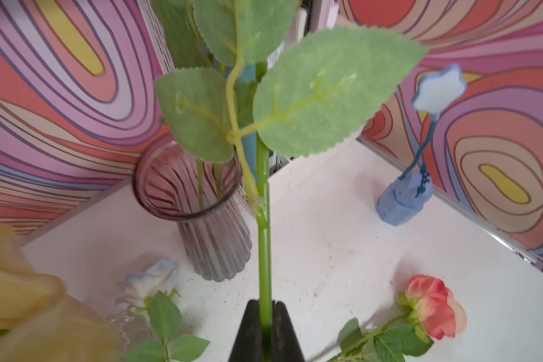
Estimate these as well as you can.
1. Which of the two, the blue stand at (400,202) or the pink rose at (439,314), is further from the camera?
the blue stand
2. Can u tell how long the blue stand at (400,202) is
roughly 0.105 metres
